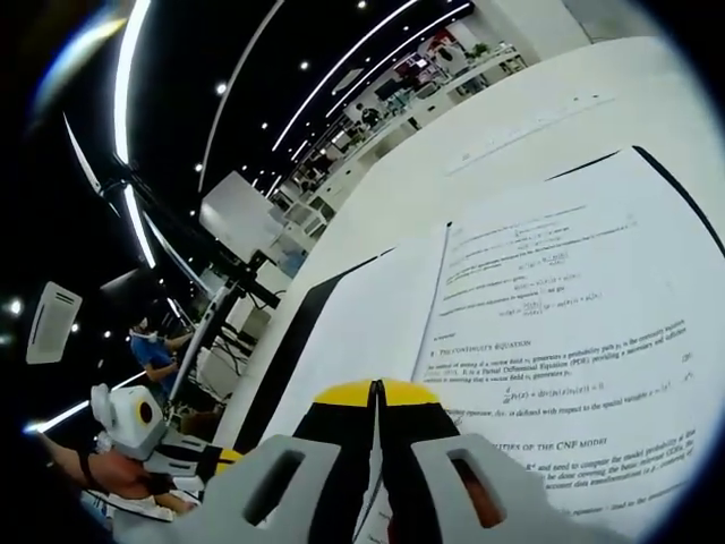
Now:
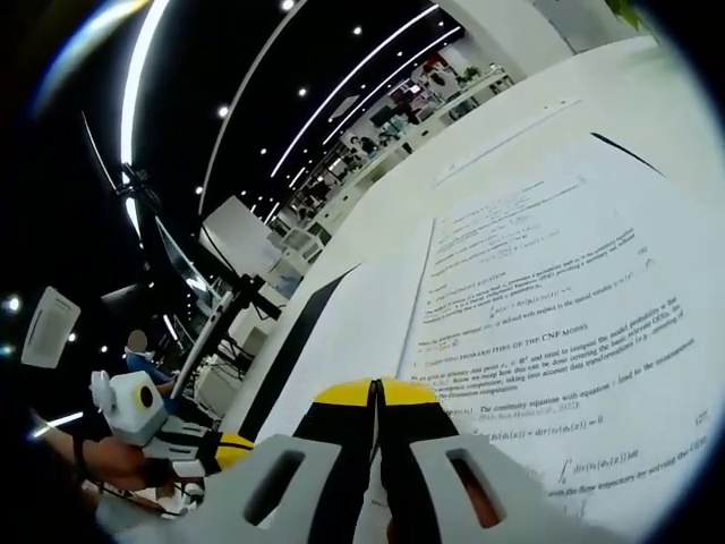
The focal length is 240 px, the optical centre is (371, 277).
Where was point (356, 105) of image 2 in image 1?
[360, 79]
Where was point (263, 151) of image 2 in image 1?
[264, 125]
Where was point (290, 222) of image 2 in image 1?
[292, 195]
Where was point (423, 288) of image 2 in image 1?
[427, 326]
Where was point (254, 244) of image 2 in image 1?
[255, 219]
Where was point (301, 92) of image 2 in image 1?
[303, 65]
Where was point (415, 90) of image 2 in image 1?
[421, 64]
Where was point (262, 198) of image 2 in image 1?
[263, 172]
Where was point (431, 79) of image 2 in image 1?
[438, 54]
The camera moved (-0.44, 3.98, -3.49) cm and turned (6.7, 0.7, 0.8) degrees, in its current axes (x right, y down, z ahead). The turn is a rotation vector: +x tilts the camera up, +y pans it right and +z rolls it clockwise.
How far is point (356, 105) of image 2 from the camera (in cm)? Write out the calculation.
Match in image 1: (360, 79)
Lens distortion: too large to triangulate
Estimated depth: about 494.0 cm
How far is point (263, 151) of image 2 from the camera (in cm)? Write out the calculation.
Match in image 1: (264, 125)
Lens distortion: too large to triangulate
Estimated depth: about 412.9 cm
